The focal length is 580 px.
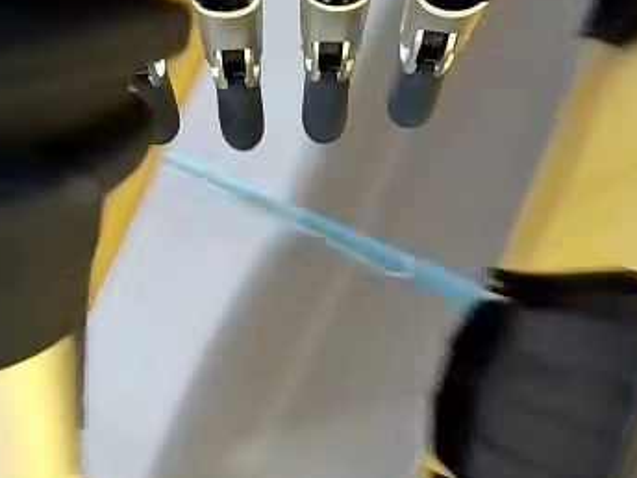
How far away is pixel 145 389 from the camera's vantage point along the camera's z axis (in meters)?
0.77

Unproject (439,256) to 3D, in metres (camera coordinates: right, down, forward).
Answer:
(0.155, 0.023, 0.753)

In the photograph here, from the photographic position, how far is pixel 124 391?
2.533 feet

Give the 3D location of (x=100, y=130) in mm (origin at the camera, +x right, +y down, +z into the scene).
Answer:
(-25, -12, 67)

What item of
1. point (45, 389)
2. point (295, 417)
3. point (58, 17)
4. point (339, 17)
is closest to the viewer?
point (58, 17)

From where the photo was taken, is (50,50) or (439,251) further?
(439,251)

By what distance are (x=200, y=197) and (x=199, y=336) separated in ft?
0.62

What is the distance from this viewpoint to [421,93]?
0.543ft

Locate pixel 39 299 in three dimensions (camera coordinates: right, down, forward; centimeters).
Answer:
(-3.4, 0.7, 7.1)

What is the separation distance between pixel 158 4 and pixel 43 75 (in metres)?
0.02

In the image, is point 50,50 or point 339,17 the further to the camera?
point 339,17

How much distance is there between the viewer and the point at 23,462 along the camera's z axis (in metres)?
0.08

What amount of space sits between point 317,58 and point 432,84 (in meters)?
0.03

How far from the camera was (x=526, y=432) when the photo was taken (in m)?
0.35

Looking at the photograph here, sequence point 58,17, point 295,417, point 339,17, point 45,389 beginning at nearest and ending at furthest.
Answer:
point 58,17, point 45,389, point 339,17, point 295,417

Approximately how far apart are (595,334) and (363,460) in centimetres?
48.6

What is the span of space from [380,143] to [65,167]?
0.73 m

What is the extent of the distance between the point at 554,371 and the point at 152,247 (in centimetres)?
58.6

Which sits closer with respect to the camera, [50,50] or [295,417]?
[50,50]

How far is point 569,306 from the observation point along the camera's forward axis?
33.5 cm

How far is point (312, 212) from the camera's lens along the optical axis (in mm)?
776

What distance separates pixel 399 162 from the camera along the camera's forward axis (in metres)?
0.77

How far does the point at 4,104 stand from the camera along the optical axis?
5.6 centimetres
